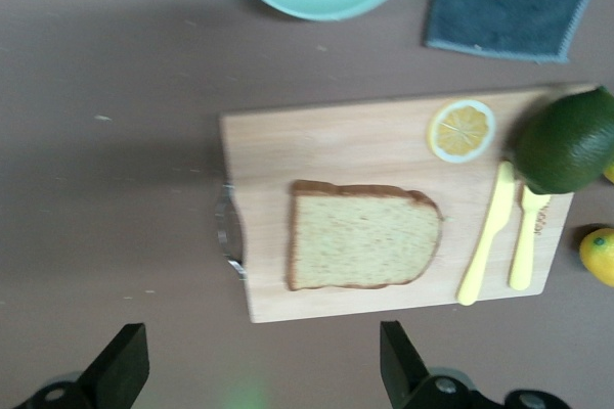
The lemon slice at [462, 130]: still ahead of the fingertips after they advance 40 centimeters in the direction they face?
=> nope
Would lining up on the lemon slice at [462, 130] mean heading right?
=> yep
